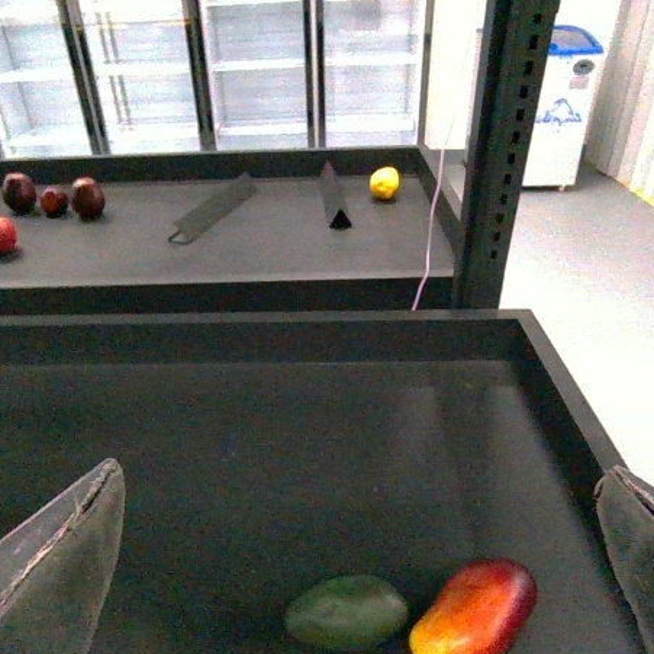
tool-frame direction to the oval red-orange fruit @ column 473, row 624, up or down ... down
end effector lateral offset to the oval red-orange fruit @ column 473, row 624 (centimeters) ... right by 12
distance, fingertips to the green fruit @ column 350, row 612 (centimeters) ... 40
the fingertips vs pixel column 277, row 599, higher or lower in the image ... higher
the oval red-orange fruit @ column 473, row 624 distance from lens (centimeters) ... 45
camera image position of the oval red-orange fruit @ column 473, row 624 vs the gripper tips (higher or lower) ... lower
